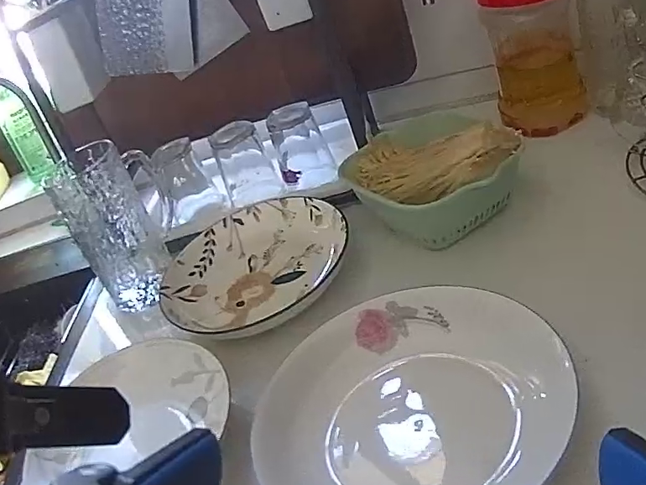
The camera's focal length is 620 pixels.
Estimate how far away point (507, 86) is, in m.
0.614
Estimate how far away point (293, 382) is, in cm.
40.3
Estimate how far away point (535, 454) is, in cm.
32.9
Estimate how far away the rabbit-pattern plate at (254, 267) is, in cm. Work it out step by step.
True size ≈ 18.1 cm
Edges: (171, 322), (340, 212)
Apparent size = √((340 − 171)² + (322 − 212)²) = 202 px
Distance from the camera = focal length × true size ÷ apparent size = 620 × 18.1 ÷ 202 = 55.6 cm
